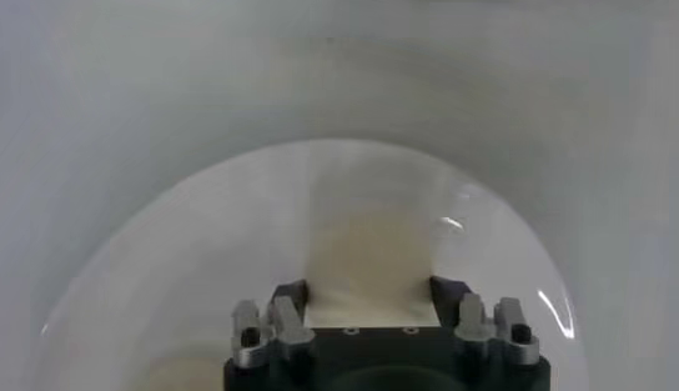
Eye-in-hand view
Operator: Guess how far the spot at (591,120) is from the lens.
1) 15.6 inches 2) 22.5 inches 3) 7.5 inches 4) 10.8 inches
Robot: 4
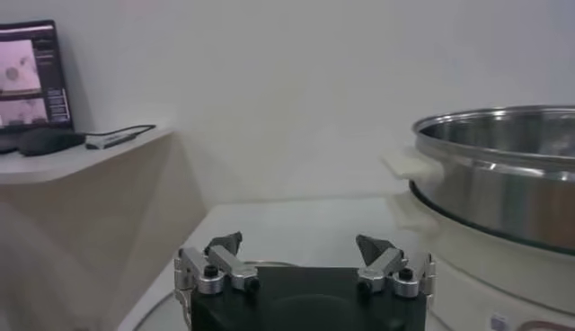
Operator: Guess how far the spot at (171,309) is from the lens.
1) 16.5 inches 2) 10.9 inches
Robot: 1
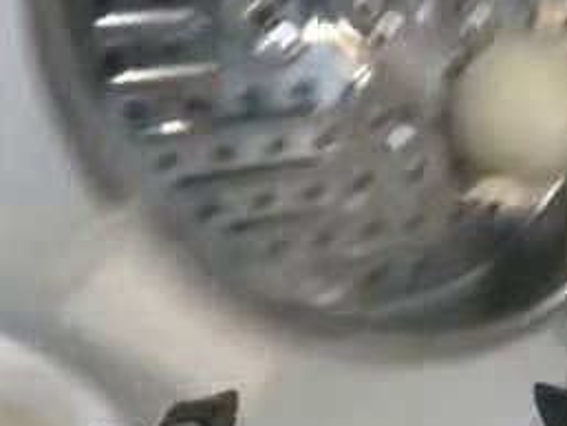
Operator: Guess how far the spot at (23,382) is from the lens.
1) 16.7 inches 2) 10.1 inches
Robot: 1
